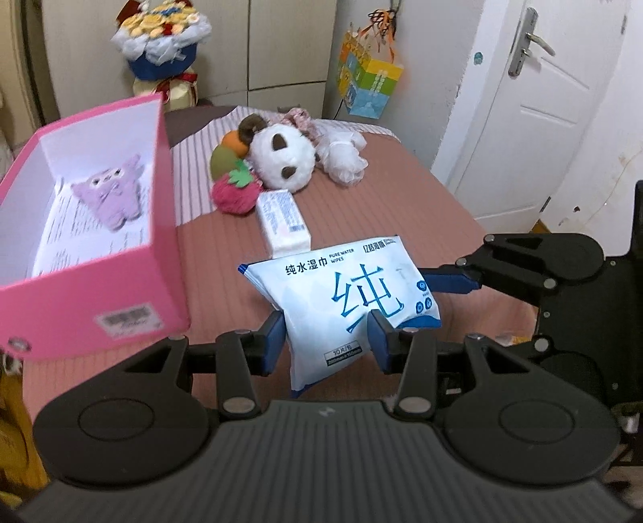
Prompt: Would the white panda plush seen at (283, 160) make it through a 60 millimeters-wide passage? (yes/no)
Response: No

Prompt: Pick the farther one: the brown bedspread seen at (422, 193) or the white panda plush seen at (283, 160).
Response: The brown bedspread

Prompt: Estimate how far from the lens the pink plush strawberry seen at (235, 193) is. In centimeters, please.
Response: Around 31 centimeters

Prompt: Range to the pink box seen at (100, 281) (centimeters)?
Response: Around 15 centimeters

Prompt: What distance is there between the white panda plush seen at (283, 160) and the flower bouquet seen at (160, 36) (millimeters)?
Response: Around 563 millimeters

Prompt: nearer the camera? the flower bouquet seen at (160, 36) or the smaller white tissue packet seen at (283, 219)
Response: The smaller white tissue packet

